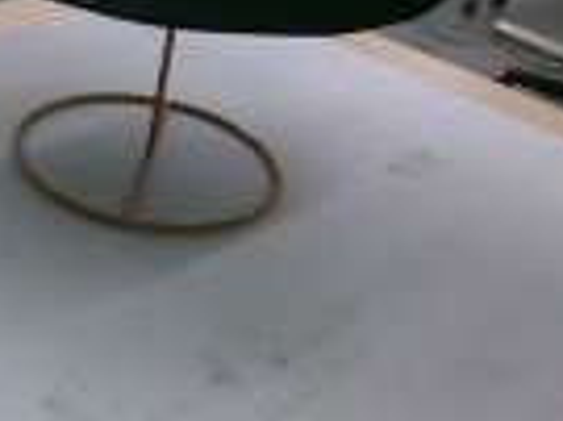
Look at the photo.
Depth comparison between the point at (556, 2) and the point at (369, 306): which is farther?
point at (556, 2)
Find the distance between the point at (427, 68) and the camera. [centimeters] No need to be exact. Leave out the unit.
79
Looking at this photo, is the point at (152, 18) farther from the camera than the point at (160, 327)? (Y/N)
N
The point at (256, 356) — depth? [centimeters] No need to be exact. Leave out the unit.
41
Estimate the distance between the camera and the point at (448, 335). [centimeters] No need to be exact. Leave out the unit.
46
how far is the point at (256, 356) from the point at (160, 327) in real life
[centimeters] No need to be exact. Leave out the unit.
4
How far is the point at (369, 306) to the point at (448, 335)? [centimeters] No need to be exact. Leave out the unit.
4
